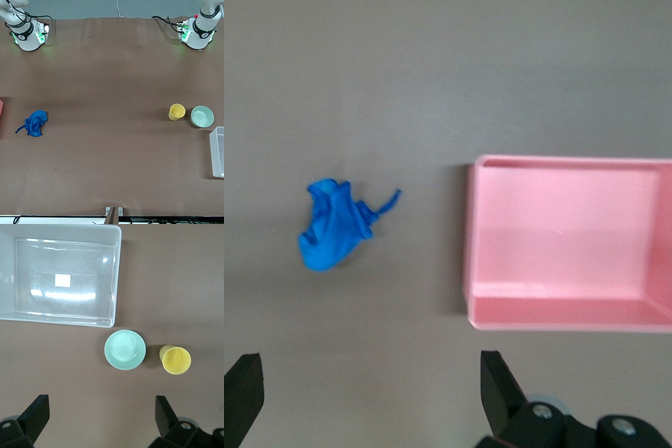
distance from fingertips to the blue wad at (333,238)	41.4 cm
